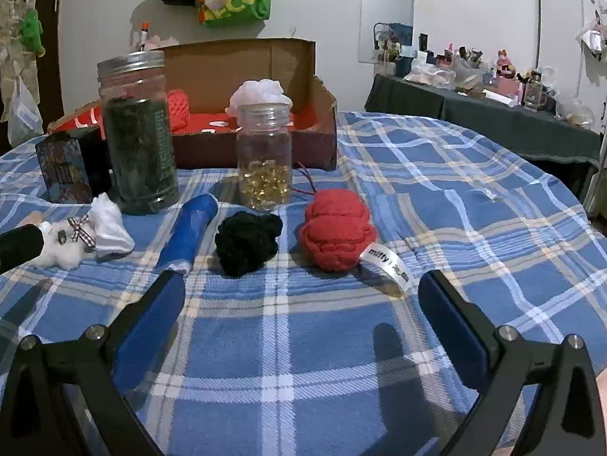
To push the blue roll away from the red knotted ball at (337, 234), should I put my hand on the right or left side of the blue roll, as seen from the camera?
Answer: Right
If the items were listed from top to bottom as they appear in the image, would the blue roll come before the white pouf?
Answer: No
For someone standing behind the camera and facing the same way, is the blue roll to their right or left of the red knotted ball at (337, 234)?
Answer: Left
